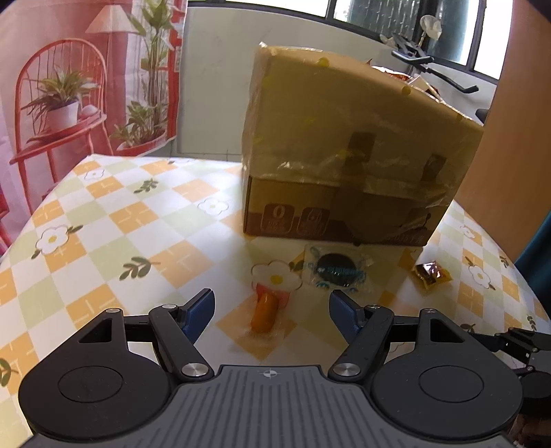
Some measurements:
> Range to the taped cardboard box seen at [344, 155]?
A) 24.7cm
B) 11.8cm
A
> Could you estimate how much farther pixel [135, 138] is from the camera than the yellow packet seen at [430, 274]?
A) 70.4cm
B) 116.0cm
A
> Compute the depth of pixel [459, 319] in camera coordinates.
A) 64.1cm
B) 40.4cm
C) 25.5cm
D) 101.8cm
C
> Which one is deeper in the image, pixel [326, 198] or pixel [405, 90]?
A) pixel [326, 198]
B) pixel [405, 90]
A
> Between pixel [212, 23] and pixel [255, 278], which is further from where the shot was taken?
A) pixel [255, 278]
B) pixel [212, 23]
B
